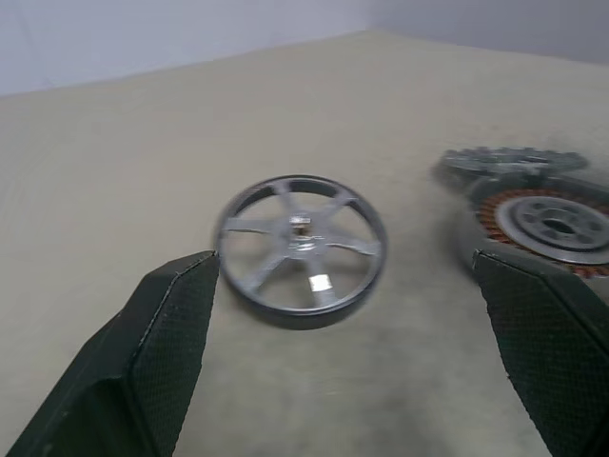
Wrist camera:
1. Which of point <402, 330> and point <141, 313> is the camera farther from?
Point <402, 330>
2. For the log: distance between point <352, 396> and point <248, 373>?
1.6 in
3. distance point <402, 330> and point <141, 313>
4.7 in
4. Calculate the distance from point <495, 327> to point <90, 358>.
3.5 in
